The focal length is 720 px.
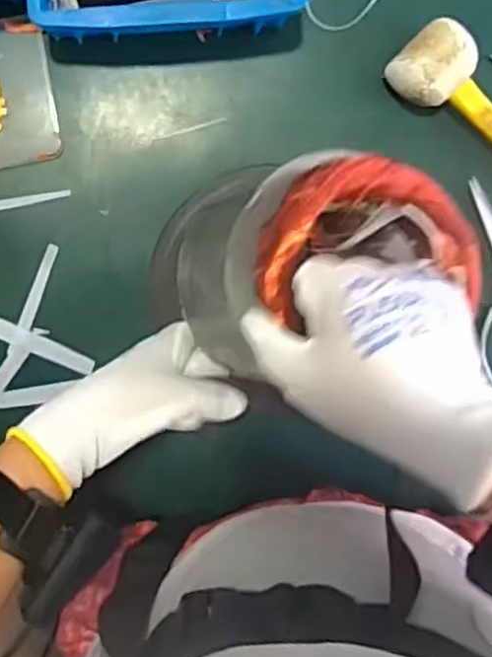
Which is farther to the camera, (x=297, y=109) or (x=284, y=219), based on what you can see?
(x=297, y=109)

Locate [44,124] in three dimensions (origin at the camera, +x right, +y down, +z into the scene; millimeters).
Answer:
(-165, -168, 566)

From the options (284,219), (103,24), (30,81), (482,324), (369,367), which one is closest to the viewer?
(369,367)

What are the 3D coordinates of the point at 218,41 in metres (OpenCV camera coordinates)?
(-0.022, -0.235, 0.569)

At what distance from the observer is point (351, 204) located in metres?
0.410

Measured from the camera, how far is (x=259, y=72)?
0.568m

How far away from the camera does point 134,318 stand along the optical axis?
59.3cm

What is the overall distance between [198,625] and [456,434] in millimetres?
149

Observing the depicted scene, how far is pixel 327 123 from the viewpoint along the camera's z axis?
57.1cm

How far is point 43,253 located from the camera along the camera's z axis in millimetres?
584

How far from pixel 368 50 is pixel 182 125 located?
0.530 feet

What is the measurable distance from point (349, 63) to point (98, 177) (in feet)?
0.734

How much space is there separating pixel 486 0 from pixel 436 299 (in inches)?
13.74

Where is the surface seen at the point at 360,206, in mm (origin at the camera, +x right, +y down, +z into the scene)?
(63, -69, 412)

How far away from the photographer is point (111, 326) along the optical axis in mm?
595

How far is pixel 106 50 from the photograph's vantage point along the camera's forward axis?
56.2cm

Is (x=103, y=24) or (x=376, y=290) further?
(x=103, y=24)

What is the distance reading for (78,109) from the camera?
568 mm

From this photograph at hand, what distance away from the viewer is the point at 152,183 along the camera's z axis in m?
0.576

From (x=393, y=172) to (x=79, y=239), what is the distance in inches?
10.78

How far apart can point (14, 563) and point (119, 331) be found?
0.732 ft

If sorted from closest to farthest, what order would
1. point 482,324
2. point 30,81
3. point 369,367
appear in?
point 369,367, point 30,81, point 482,324

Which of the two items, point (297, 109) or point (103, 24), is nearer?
point (103, 24)
